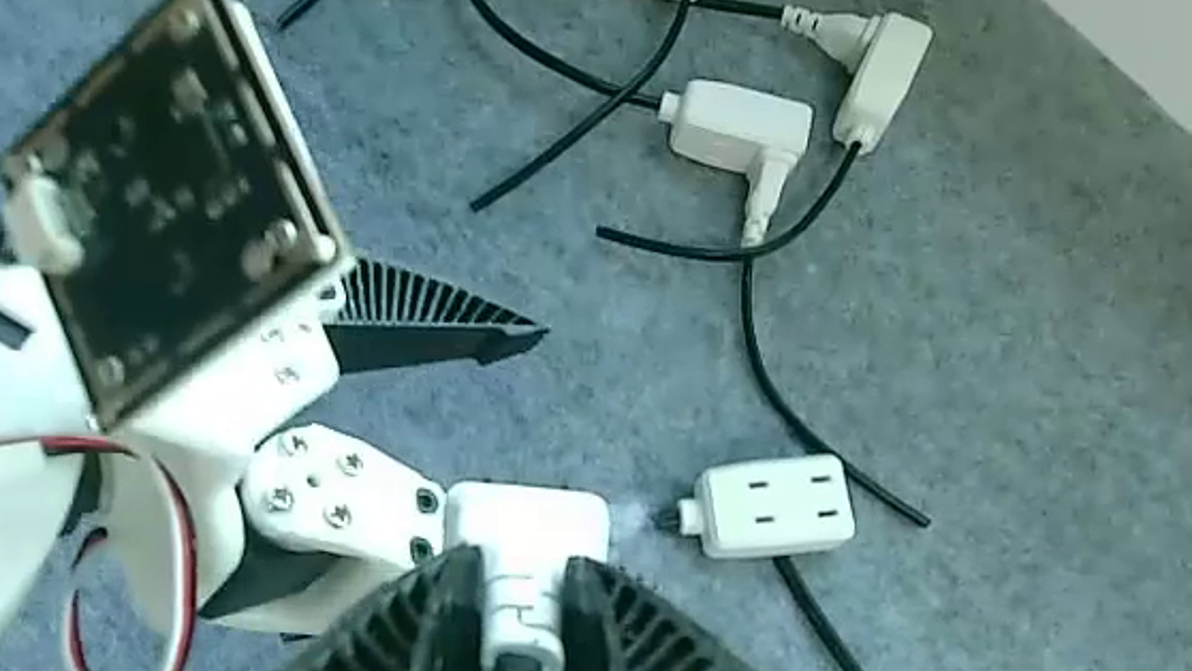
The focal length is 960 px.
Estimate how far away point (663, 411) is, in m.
0.341
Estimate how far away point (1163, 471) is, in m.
0.370
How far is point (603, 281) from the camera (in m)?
0.354
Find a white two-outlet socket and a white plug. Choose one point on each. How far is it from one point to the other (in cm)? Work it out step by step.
White two-outlet socket: pixel (772, 507), depth: about 31.4 cm
White plug: pixel (524, 528), depth: about 13.5 cm
Offset in the image plane: about 7.1 cm
Depth offset = 31.4 - 13.5 = 17.9 cm
Total distance = sqrt(offset in the image plane^2 + depth offset^2) = sqrt(7.1^2 + 17.9^2) = 19.3 cm
